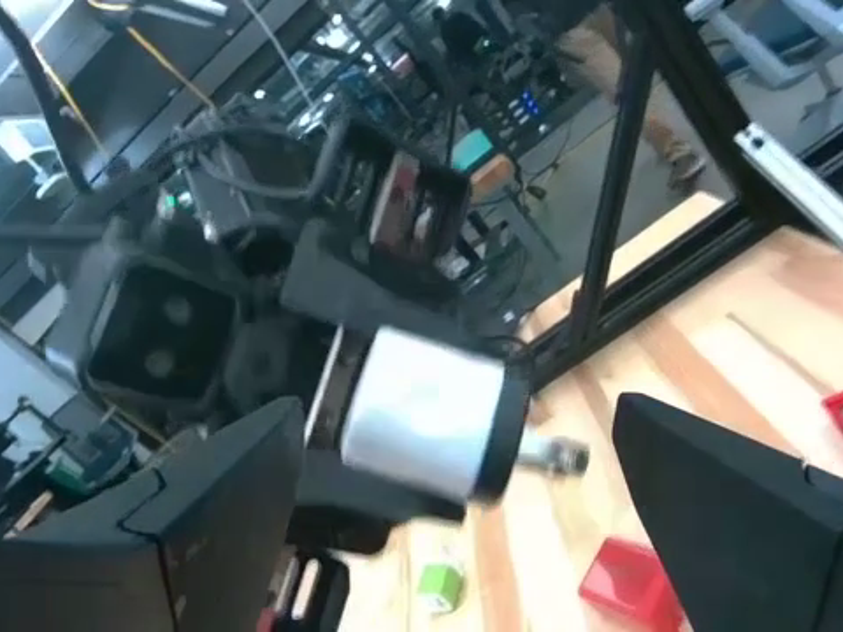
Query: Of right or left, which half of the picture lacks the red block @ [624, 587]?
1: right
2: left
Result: 2
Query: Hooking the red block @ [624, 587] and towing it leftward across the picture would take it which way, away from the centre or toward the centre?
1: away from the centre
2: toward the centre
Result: 2
